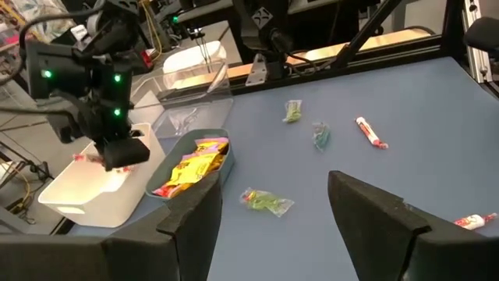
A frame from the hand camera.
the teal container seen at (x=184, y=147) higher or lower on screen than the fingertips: higher
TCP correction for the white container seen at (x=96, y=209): left: 10.1 inches, down: 7.1 inches
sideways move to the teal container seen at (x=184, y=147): left: 5.3 inches
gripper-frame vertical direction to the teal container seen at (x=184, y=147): down
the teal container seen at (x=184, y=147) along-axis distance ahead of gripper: 13.3 inches
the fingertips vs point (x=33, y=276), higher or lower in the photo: higher
